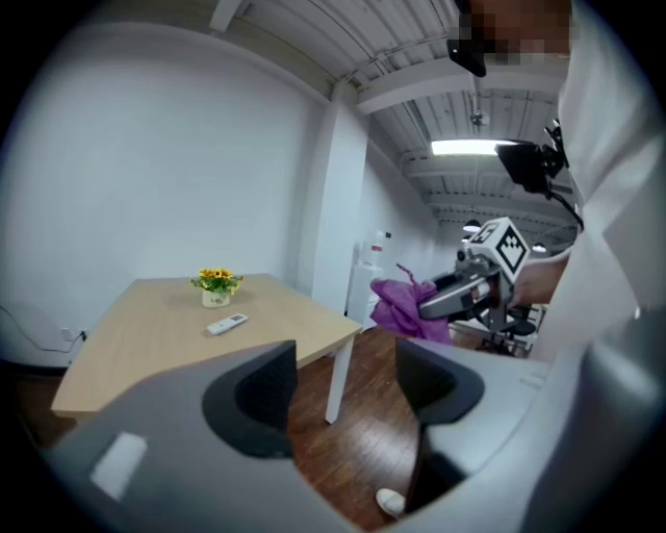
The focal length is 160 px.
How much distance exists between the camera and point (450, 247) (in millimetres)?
3912

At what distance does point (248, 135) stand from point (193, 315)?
1.235 meters

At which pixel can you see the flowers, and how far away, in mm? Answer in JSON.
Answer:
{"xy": [215, 286], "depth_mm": 555}

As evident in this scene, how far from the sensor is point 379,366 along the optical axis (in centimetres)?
130.5

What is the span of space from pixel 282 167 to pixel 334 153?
454 mm

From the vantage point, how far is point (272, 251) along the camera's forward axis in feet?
4.024

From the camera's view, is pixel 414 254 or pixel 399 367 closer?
pixel 399 367

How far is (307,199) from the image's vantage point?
4.410 ft

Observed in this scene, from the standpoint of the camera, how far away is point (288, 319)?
2.104 feet

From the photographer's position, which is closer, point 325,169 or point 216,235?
point 216,235

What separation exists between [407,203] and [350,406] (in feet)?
10.059

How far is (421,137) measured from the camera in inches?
64.20

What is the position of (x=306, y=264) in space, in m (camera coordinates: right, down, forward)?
(-0.255, 0.010, 1.361)

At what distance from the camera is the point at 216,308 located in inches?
22.84

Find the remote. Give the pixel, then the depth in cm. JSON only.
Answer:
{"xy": [226, 326], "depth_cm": 46.1}

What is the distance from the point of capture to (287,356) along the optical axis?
96mm

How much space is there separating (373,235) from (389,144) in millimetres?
1572

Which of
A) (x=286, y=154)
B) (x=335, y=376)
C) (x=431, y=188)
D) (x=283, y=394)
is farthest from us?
(x=431, y=188)

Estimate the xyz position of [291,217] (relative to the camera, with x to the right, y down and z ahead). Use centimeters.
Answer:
(-37.4, -40.2, 128.7)
